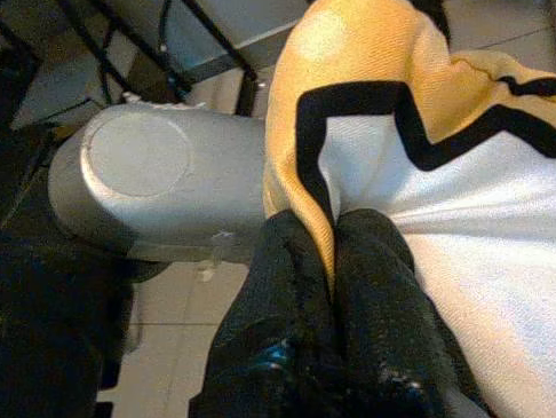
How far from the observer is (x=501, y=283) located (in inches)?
3.41

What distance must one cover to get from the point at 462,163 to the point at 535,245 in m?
0.02

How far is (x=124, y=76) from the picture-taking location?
108.2cm

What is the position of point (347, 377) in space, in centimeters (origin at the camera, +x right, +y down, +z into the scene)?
(0.9, 2.3, 6.3)

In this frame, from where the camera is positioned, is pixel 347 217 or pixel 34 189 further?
pixel 34 189

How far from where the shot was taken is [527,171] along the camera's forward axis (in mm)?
102

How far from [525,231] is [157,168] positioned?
169mm

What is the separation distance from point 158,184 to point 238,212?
0.04m

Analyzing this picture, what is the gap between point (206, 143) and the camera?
0.761ft

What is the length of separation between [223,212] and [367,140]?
0.14m

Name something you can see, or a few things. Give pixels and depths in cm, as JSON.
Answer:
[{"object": "yellow hem", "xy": [378, 53], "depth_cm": 9.3}]

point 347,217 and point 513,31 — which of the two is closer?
point 347,217

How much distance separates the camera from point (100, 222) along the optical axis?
0.21 metres

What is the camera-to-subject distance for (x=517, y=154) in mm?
103

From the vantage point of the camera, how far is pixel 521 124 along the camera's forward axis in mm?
106

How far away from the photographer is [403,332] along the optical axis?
0.06 metres

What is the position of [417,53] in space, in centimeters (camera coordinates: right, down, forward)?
(3.1, -3.4, 9.9)
